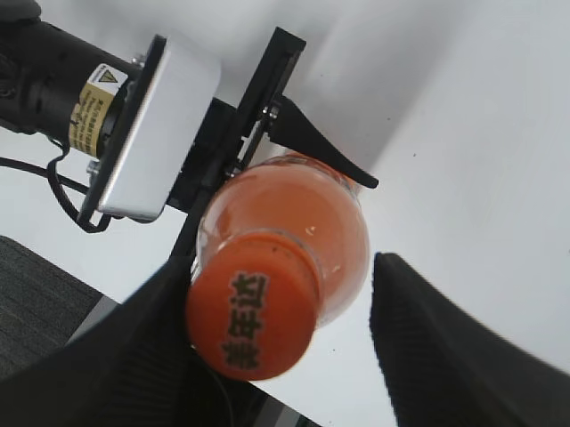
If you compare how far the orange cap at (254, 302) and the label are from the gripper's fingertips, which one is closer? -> orange cap
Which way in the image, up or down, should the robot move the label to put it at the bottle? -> down
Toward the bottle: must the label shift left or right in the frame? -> right
